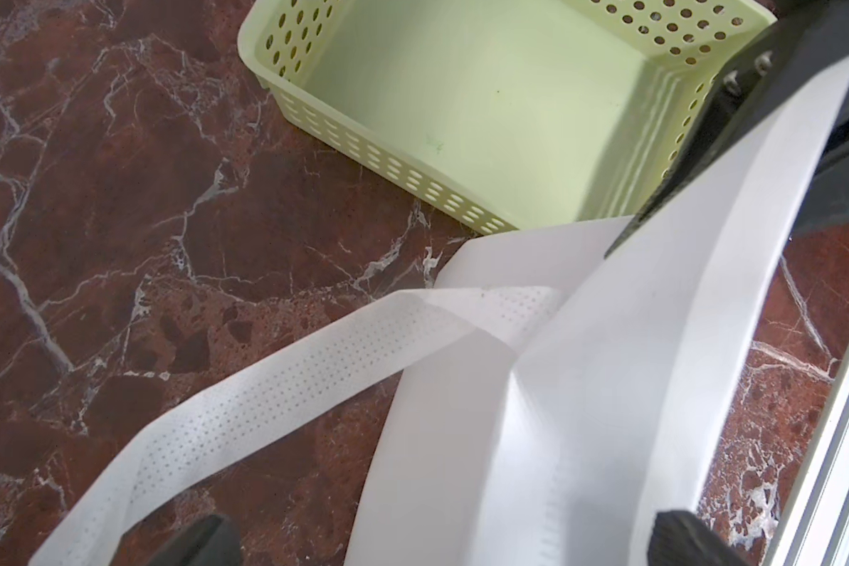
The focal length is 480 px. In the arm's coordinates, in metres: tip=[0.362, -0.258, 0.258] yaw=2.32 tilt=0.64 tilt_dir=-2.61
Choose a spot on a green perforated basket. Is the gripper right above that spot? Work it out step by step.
Green perforated basket: at (504, 45)
Spot straight below the gripper: (388, 401)
Gap right in the image ≈ 0.088 m
Gap up in the image ≈ 0.254 m
Image right, in the arm's axes = (cos(yaw), sin(yaw)) = (cos(2.32), sin(2.32)) = (-0.681, 0.732)
Image up, in the arm's axes = (-sin(yaw), cos(yaw)) = (-0.732, -0.681)
Move = gap right × image right + gap up × image up = 0.088 × (-0.681, 0.732) + 0.254 × (-0.732, -0.681) = (-0.246, -0.109) m
New position = tip + move = (0.362, -0.258) + (-0.246, -0.109) = (0.116, -0.367) m
Distance to move = √((-0.246)² + (-0.109)²) = 0.269 m
Lined up (within 0.02 m)? 0.269 ≥ 0.02, so no
